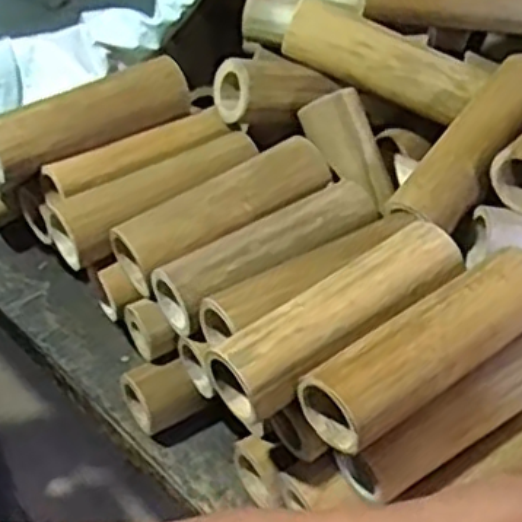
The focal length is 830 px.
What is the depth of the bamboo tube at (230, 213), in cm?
65.9
